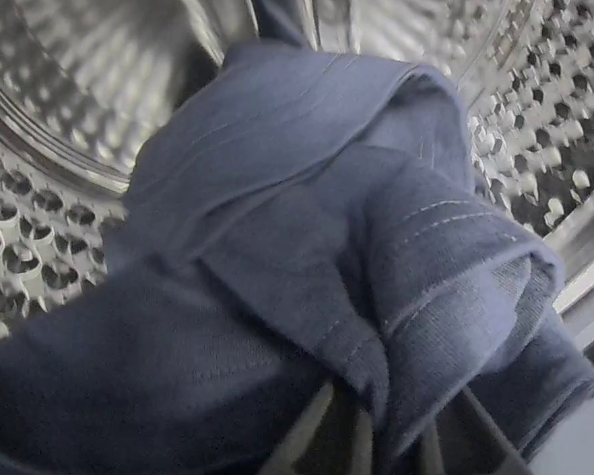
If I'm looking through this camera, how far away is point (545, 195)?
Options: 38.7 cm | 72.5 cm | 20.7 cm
20.7 cm
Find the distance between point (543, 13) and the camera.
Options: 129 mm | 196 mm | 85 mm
196 mm
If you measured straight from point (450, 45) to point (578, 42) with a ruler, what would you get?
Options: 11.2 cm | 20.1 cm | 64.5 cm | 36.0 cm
11.2 cm
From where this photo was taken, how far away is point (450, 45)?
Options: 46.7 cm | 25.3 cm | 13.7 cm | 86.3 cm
25.3 cm
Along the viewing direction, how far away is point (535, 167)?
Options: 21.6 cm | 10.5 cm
21.6 cm
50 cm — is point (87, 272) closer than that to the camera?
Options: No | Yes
Yes
